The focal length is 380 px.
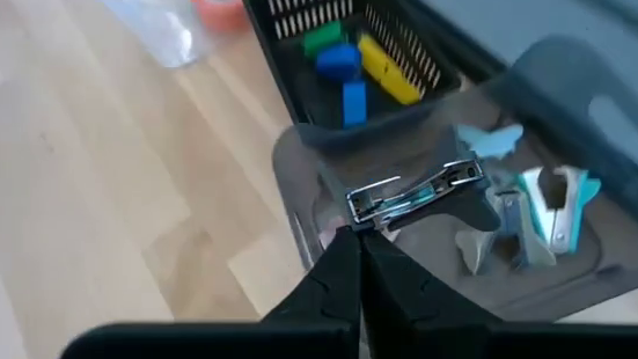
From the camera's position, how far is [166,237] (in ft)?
0.914

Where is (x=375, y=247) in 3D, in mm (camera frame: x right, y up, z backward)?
(14, -16, -90)

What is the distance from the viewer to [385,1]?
0.985 ft

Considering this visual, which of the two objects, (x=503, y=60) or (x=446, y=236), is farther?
(x=503, y=60)

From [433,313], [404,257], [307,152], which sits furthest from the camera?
[307,152]

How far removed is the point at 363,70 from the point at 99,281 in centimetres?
26.0

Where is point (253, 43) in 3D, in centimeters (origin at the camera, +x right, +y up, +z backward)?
(-6.1, 12.6, -35.0)

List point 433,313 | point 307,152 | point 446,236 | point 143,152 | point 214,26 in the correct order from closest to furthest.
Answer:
point 433,313
point 307,152
point 446,236
point 143,152
point 214,26

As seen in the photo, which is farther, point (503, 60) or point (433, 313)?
point (503, 60)

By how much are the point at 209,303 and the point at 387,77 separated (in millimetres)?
215

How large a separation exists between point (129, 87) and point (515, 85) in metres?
0.318

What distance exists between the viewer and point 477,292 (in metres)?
0.239

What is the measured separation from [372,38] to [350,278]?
29.2cm

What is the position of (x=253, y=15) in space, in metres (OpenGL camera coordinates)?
(-0.051, 0.128, -0.295)

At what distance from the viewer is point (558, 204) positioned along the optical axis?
23.4cm

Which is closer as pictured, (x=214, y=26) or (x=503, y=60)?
(x=503, y=60)

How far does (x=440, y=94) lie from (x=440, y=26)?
99mm

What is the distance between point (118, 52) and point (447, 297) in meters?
0.393

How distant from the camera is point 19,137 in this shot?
1.092 ft

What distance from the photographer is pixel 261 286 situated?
257 mm

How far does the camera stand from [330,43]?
12.42 inches

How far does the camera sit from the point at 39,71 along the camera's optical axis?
36.4cm

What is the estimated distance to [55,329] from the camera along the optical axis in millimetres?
259
